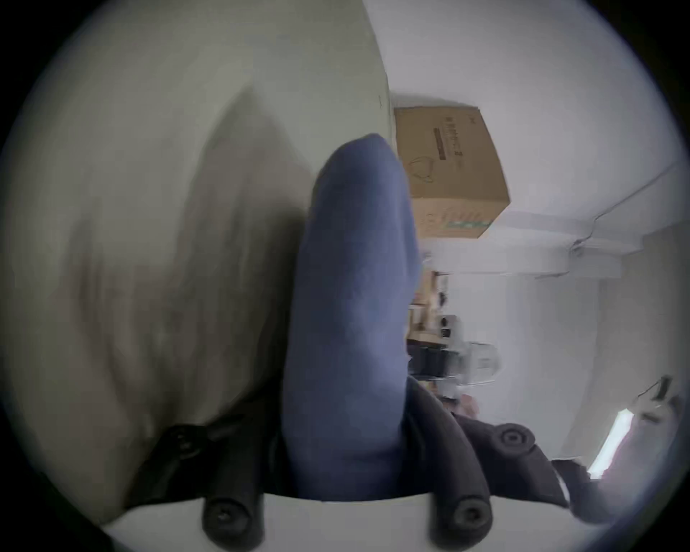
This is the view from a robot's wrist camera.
[request] Say how far point (x=513, y=253) is from point (x=505, y=314). [cm] Round it. Use a full sentence.
[reply] In the real scene, point (x=513, y=253) and point (x=505, y=314) are separated by 106 centimetres, point to point.
[request] Camera distance of point (x=453, y=288)? [cm] Round it. Use a full sentence.
[reply] The depth of point (x=453, y=288) is 311 centimetres.
[request] How far apart are point (x=463, y=147) and point (x=453, y=288) in real space, point to point? [cm] Round it. Use a full sentence.
[reply] As the crow flies, point (x=463, y=147) to point (x=453, y=288) is 281 centimetres.
[request] Point (x=513, y=253) is less than 400 centimetres from camera, true?
[reply] yes
[request] Guess how far point (x=474, y=125) is from the lens. [cm] Round it. Use a full sentence.
[reply] Seen from the camera, point (x=474, y=125) lies at a depth of 71 centimetres.
[request] Does point (x=463, y=147) or point (x=500, y=392) sit farther from the camera? Use a full sentence.
[reply] Given point (x=463, y=147) and point (x=500, y=392), the farther one from the lens is point (x=500, y=392).
